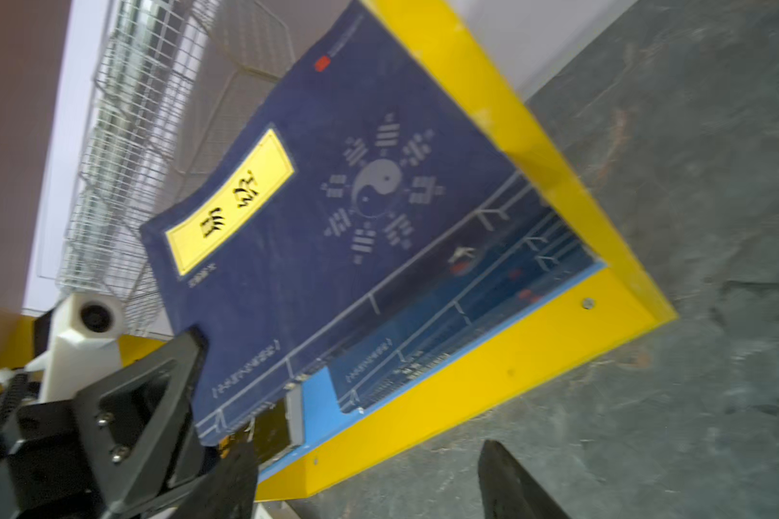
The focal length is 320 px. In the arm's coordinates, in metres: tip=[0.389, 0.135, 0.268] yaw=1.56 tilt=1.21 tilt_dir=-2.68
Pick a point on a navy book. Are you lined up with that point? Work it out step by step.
Navy book: pixel (349, 221)
Where the gripper would land, going straight down: (630, 467)
Offset right in the image ≈ -0.010 m
Offset up in the image ≈ 0.090 m
Image right, in the arm's axes = (cos(yaw), sin(yaw)) = (cos(1.56), sin(1.56)) = (0.011, 1.000)
Image up, in the arm's axes = (-sin(yaw), cos(yaw)) = (-1.000, 0.011)
Move = offset right × image right + offset up × image up = -0.010 × (0.011, 1.000) + 0.090 × (-1.000, 0.011) = (-0.090, -0.009) m
Target = tip + move = (0.389, 0.135) + (-0.090, -0.009) = (0.299, 0.126) m
Length of the move = √((-0.090)² + (-0.009)²) = 0.090 m
Lined up (within 0.02 m)? 0.090 ≥ 0.02, so no
